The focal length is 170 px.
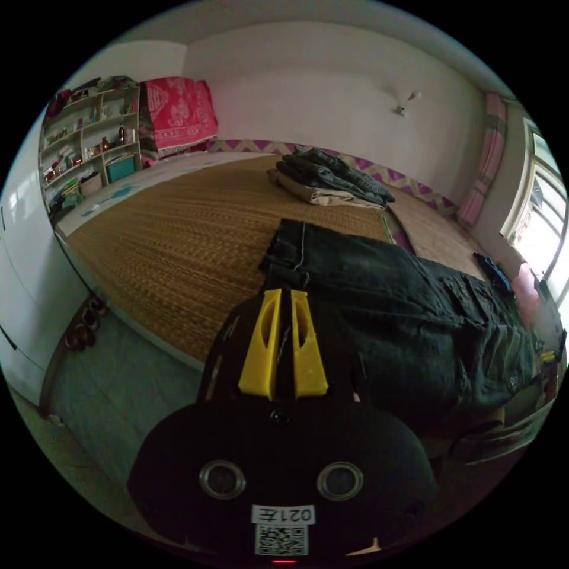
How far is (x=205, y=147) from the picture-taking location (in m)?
1.840

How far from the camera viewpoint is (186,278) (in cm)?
25.5

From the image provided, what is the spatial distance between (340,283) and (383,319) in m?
0.093

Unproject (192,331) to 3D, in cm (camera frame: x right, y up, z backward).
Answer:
(-12.3, -5.5, -19.7)

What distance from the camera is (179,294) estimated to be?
0.232 m

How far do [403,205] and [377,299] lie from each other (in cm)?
121.6

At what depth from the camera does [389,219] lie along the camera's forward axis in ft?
2.171

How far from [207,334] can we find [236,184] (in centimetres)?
68.5

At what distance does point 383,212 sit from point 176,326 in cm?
91.7

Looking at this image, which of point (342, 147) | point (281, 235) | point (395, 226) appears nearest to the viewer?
point (281, 235)

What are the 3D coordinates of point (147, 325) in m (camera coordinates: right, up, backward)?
(-0.200, -0.051, -0.189)

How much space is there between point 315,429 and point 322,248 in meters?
0.342

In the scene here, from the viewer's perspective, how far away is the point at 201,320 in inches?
8.22

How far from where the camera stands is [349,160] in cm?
174.2

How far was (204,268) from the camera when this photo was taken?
10.82 inches

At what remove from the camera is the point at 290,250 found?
0.325m

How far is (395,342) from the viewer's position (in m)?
0.216

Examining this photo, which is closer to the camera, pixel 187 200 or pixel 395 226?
pixel 187 200

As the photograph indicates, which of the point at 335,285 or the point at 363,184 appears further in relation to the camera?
the point at 363,184

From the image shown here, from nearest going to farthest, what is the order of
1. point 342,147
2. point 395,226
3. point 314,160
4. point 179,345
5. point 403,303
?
point 179,345
point 403,303
point 314,160
point 395,226
point 342,147

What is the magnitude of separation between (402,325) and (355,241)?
0.238m

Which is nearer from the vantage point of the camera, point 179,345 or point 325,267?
point 179,345

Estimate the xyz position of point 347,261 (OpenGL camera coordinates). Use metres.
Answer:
(0.126, 0.058, -0.327)
